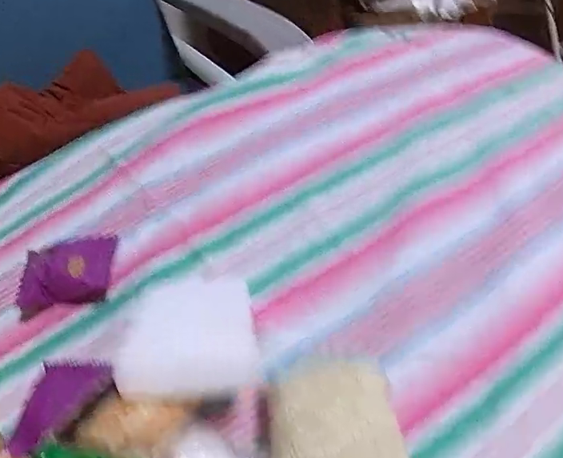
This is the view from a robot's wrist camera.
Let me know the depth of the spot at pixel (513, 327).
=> 24cm.
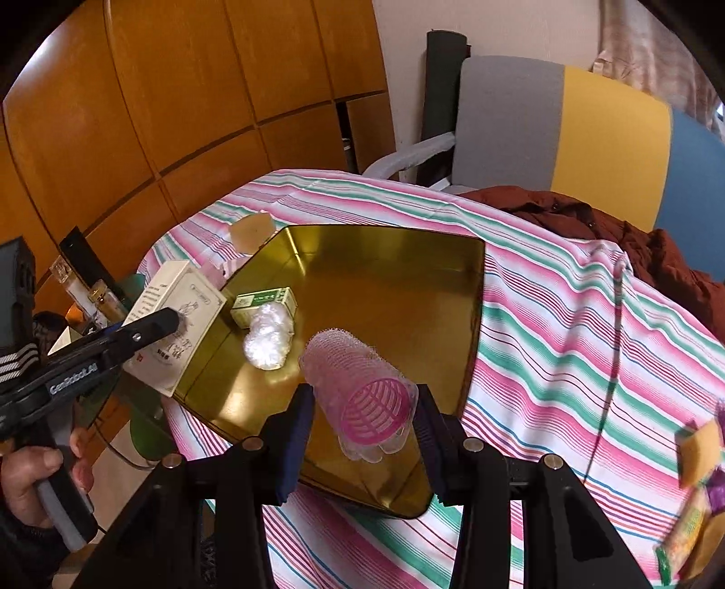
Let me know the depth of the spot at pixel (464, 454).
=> 7cm.
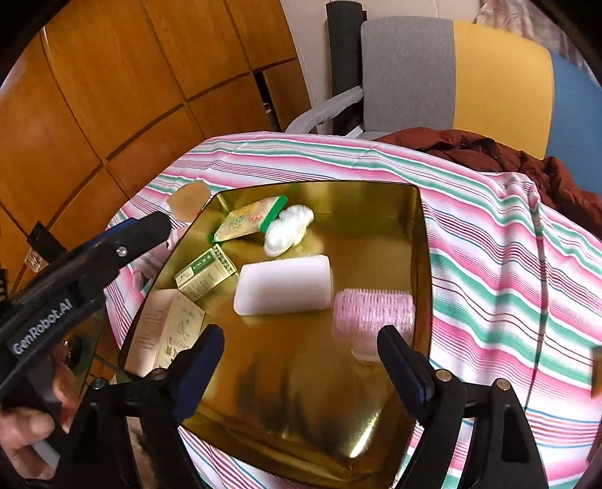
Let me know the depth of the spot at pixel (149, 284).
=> 31cm.
